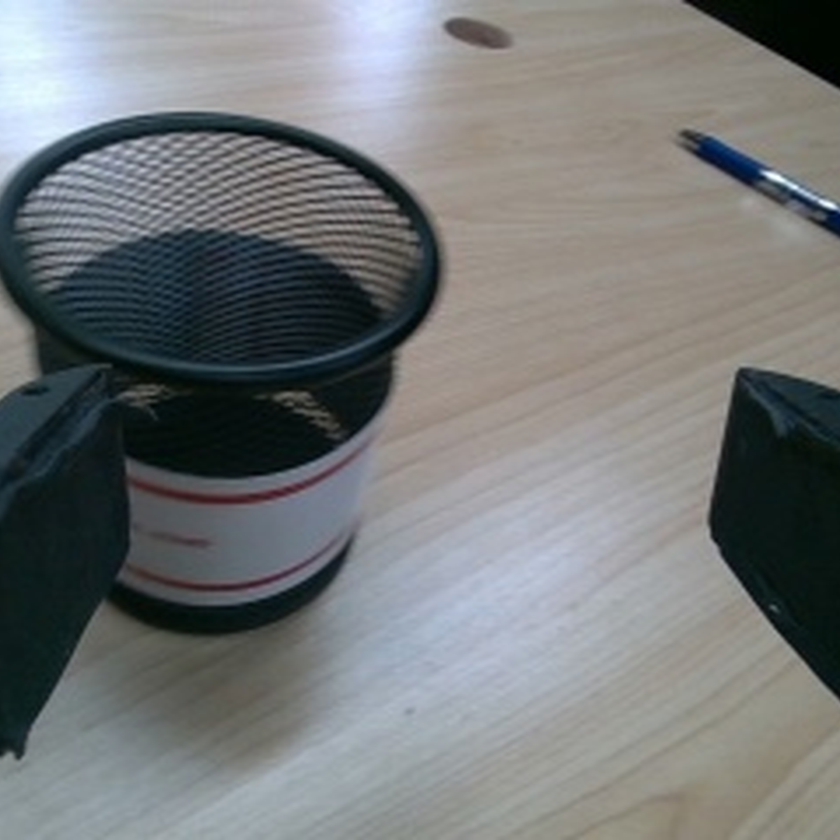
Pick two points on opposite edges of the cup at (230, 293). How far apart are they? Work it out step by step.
True size ≈ 12.5 cm
Edge pixels: (166, 112), (331, 577)
Size in pixels = sqrt((331 - 166)^2 + (577 - 112)^2) = 493 px
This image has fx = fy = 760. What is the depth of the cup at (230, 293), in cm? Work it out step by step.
Depth = focal length * true size / size in pixels = 760 * 12.5 / 493 = 19.3 cm
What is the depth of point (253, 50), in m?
0.440
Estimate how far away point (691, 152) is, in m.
0.446
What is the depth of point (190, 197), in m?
0.183
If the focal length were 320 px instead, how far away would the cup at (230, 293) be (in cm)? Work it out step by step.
Depth = focal length * true size / size in pixels = 320 * 12.5 / 493 = 8.1 cm
